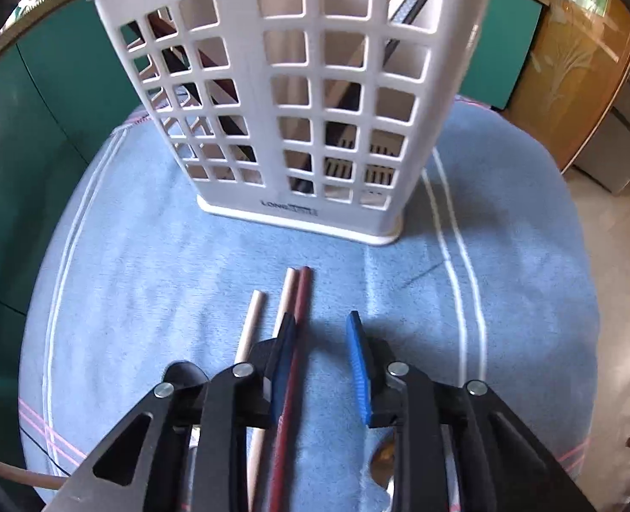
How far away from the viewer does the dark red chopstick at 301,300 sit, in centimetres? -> about 13.8 cm
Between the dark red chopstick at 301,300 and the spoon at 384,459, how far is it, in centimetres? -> about 9.5 cm
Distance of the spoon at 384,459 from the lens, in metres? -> about 0.097 m
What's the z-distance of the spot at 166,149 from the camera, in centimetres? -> about 19.8 cm
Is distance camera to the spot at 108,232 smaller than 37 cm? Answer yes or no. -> yes
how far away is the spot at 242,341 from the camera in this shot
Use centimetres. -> about 12.8 cm
